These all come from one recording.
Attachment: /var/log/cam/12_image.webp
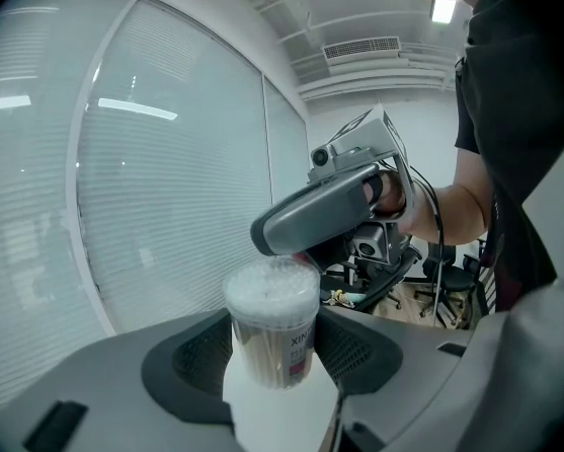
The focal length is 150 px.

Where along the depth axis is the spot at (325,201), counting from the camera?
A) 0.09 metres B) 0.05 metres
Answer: A) 0.09 metres
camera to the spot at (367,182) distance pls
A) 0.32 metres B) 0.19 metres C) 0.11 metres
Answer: C) 0.11 metres
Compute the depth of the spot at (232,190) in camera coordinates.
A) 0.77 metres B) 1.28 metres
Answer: A) 0.77 metres
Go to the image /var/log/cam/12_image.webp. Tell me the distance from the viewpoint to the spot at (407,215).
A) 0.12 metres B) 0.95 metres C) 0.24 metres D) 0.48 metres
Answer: A) 0.12 metres
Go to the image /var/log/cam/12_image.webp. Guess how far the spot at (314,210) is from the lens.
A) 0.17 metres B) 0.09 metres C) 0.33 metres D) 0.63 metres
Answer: B) 0.09 metres
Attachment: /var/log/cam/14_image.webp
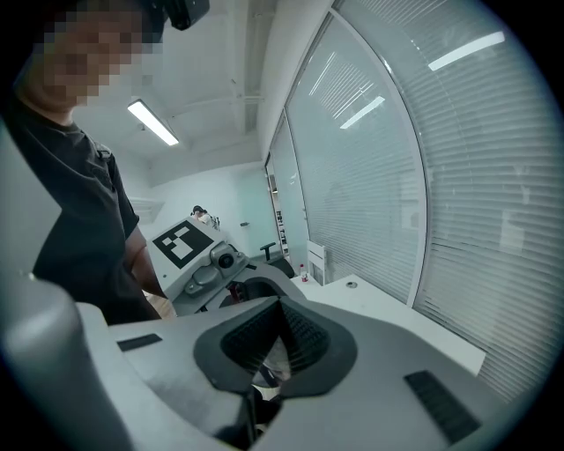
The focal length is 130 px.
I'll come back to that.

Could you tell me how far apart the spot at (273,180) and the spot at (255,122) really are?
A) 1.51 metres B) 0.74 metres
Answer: A) 1.51 metres
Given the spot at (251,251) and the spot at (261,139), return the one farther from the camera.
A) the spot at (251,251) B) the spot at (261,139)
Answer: A) the spot at (251,251)
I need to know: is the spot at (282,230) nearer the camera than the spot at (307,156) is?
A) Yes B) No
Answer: B) No
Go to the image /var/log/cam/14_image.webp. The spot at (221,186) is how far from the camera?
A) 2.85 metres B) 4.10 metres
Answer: A) 2.85 metres
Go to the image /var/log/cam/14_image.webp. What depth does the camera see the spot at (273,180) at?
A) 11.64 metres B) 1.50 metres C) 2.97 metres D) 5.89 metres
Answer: C) 2.97 metres
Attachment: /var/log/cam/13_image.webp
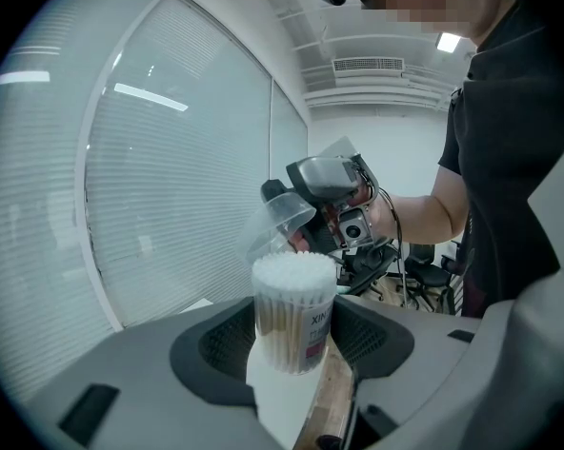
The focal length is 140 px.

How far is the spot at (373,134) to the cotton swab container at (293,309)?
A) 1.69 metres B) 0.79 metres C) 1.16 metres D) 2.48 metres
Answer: D) 2.48 metres
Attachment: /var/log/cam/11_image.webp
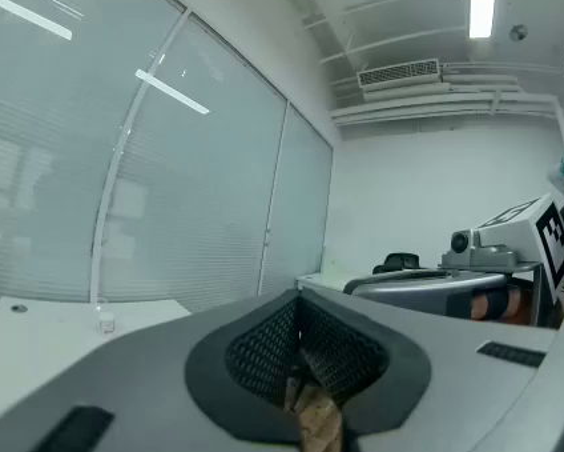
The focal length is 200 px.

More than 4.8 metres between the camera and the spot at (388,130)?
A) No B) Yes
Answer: A) No
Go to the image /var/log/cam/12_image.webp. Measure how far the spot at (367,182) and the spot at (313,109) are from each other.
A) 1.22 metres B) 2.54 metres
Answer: B) 2.54 metres
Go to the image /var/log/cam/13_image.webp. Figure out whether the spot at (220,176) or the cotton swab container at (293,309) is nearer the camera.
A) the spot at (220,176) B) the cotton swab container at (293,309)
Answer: B) the cotton swab container at (293,309)
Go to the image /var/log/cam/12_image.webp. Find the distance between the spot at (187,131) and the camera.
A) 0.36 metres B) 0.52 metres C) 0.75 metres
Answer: B) 0.52 metres
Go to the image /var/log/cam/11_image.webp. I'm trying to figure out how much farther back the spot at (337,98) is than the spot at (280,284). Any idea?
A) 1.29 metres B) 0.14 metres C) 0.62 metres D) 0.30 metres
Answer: C) 0.62 metres
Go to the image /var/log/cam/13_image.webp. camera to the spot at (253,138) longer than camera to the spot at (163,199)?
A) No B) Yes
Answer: B) Yes
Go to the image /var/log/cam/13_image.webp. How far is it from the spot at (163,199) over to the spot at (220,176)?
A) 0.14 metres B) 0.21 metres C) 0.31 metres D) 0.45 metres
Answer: C) 0.31 metres
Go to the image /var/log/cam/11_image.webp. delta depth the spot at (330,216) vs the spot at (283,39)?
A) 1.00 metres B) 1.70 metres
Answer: A) 1.00 metres
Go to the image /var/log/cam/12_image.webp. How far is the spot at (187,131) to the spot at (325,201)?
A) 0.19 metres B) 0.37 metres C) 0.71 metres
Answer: C) 0.71 metres
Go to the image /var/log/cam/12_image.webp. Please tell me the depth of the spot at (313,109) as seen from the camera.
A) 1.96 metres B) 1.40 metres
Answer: A) 1.96 metres
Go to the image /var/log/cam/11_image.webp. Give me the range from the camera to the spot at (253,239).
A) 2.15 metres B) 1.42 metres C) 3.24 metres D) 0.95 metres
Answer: B) 1.42 metres
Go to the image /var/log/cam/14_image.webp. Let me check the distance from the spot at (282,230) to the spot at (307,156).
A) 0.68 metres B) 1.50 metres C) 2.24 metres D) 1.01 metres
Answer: C) 2.24 metres
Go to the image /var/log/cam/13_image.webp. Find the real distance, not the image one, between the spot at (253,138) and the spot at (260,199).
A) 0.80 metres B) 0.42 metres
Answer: B) 0.42 metres
